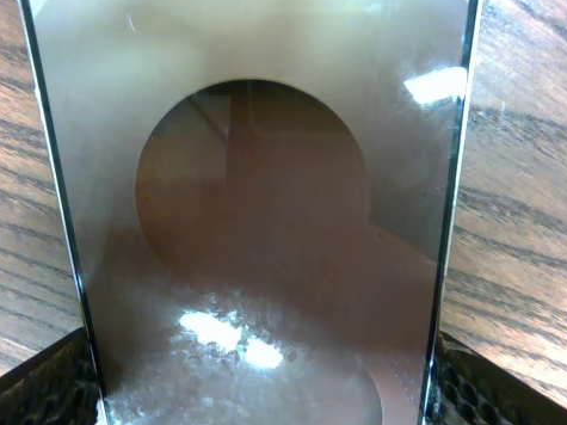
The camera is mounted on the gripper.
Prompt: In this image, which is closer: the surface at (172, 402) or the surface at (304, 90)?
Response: the surface at (304, 90)

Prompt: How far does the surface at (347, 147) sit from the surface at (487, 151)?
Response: 3.4 cm

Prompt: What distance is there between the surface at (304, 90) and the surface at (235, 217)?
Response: 2.7 cm

